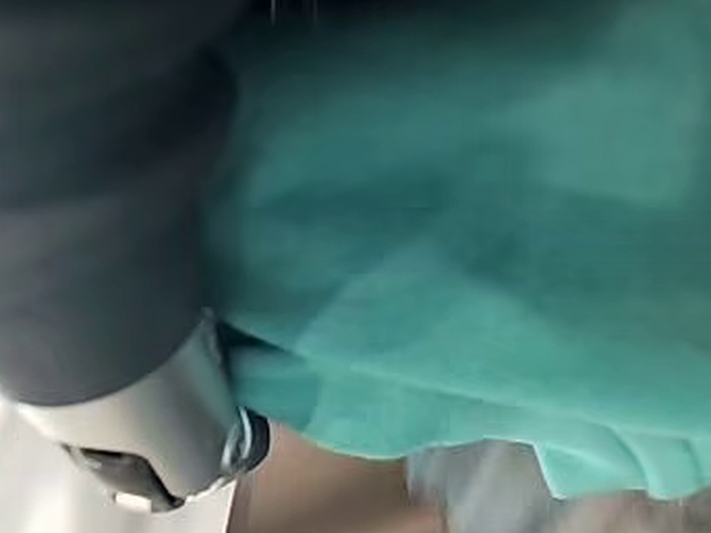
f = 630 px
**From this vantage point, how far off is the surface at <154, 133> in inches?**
2.5

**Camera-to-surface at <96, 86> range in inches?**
2.2

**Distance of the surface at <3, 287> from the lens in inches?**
2.6

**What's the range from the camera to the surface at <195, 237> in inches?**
3.2

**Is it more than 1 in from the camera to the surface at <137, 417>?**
Yes.

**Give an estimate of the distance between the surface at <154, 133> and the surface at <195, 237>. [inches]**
0.8

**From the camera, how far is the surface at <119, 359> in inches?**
3.1

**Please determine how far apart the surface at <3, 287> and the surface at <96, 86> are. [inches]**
1.0

